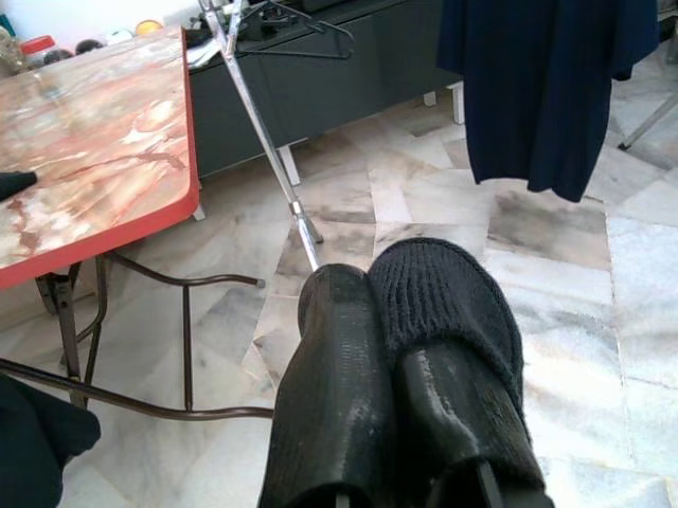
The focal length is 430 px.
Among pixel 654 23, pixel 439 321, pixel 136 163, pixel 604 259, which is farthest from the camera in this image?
pixel 604 259

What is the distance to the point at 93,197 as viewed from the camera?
0.435 metres

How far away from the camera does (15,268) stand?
0.385m

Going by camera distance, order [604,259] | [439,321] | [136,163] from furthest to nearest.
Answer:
[604,259], [136,163], [439,321]

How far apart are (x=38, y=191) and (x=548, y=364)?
3.117 ft

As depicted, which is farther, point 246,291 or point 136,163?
point 246,291

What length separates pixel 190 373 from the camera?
3.221 feet

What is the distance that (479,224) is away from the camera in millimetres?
1270

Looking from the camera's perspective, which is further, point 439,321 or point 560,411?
point 560,411

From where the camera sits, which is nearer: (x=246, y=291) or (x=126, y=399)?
(x=126, y=399)

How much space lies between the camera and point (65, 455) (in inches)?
20.86

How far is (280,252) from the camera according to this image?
1383 millimetres

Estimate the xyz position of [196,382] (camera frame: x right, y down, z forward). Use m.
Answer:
(-0.373, 0.327, 1.083)

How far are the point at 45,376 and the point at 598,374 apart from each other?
1.067 meters

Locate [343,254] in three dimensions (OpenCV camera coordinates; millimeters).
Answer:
(0, 3, 1314)

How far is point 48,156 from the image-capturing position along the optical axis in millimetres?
531

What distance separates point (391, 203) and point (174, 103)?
3.113 feet

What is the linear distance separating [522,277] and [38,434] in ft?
3.332

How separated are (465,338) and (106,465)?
3.865 ft

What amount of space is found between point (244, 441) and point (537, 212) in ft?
3.289

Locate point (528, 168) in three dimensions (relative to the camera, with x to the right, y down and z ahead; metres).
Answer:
(0.472, -0.218, 1.098)

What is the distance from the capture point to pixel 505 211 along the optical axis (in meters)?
1.287

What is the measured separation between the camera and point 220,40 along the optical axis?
29.80 inches
